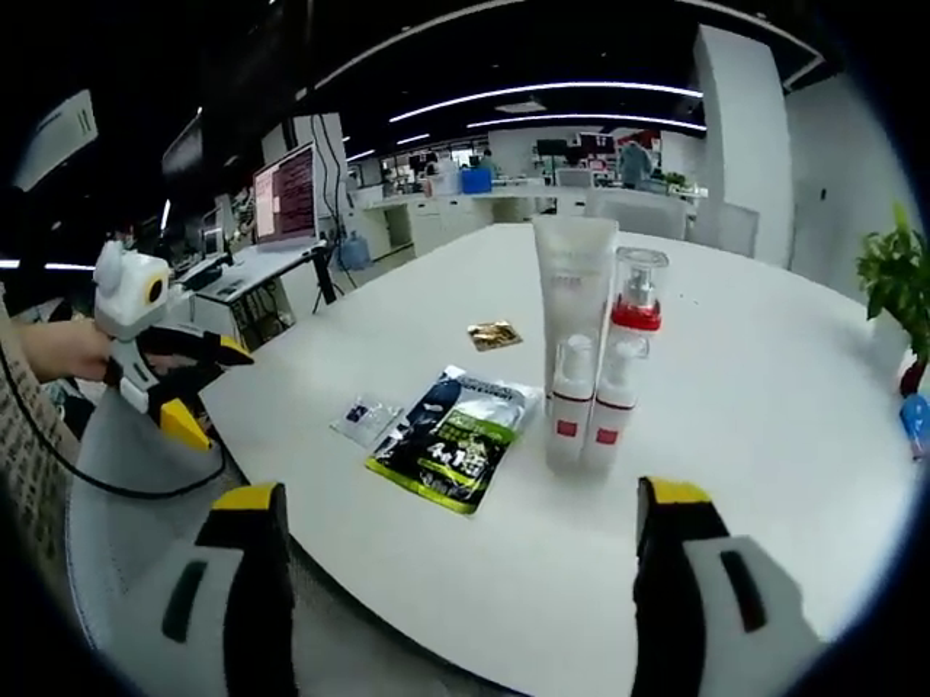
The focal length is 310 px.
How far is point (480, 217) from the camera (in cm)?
264.6
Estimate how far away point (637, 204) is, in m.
0.969
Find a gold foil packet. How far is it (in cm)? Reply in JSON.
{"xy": [491, 334], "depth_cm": 43.2}
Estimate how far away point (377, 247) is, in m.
3.598
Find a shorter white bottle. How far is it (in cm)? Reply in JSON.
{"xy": [576, 359], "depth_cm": 18.0}
